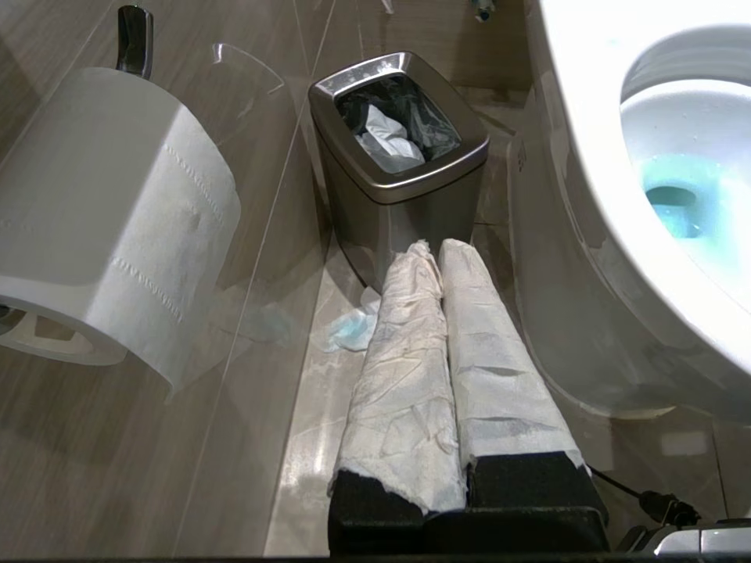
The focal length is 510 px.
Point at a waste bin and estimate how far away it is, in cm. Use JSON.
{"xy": [395, 208], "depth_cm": 63.0}
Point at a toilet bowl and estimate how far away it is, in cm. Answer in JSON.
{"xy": [697, 188], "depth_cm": 65.2}
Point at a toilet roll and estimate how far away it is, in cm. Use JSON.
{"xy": [89, 243], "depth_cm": 18.5}
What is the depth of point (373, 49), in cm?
105.8
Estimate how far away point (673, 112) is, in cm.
59.8
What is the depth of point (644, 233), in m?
0.407
